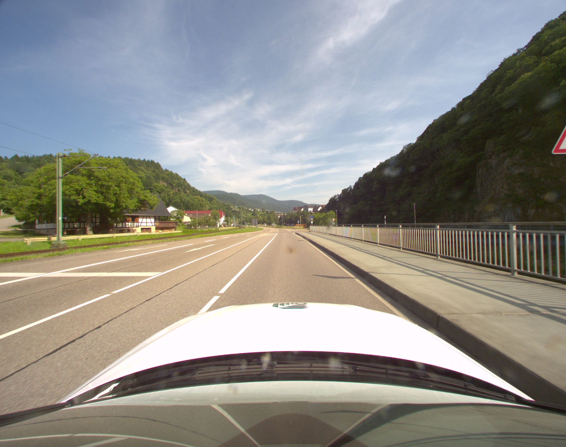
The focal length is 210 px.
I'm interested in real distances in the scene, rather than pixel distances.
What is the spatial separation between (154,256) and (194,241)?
35.5 ft

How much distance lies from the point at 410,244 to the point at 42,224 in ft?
147

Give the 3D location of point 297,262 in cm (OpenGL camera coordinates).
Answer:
(42, -157, -837)

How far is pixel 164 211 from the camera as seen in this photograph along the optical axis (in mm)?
49166

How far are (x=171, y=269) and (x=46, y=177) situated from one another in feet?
122

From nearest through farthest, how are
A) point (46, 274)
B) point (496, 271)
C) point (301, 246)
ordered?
1. point (496, 271)
2. point (46, 274)
3. point (301, 246)

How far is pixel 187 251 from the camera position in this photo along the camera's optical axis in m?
12.4

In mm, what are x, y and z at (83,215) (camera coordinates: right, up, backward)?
(-34599, 1172, -35978)

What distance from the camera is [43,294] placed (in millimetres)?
4793

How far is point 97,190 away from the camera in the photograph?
28551 mm

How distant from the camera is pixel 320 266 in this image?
7559mm

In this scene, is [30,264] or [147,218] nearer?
[30,264]

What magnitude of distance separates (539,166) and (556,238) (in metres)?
38.6

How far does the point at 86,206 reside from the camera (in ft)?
99.7

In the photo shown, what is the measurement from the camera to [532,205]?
47.1 m

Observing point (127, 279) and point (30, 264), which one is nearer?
point (127, 279)

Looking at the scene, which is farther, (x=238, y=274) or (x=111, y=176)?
(x=111, y=176)

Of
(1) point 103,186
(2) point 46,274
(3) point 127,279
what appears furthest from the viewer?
(1) point 103,186

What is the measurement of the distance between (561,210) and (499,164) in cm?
3509

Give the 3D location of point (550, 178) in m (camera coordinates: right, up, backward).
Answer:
(58.52, 9.60, -47.10)

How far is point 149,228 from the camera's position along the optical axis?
1794 inches

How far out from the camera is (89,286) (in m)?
5.25

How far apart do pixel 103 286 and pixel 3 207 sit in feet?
309
